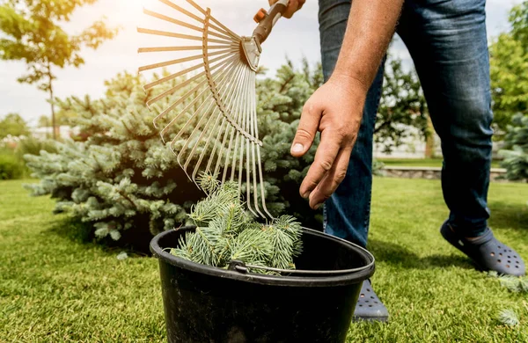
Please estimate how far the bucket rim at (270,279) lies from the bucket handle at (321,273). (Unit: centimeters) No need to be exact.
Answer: 7 cm
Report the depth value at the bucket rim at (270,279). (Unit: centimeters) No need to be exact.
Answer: 68 cm
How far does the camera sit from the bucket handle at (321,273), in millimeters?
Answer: 697 mm
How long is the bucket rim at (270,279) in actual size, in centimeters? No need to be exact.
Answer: 29 cm
